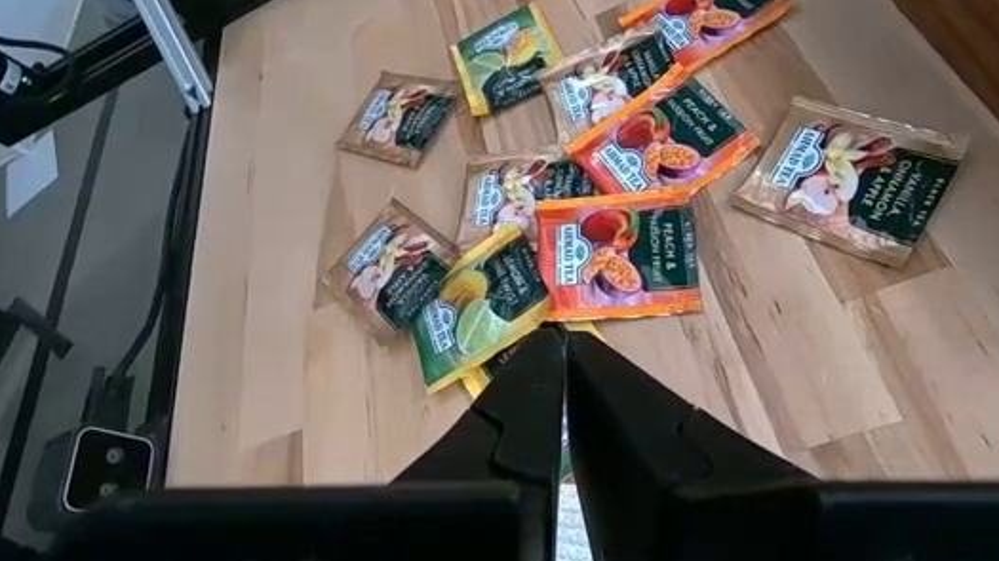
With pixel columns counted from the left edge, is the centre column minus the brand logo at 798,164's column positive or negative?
negative
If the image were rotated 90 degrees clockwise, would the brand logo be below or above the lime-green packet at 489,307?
below
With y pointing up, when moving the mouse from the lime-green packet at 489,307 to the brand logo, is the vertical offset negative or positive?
positive
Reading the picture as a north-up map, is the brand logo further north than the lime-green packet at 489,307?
yes
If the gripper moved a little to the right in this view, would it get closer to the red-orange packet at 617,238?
yes
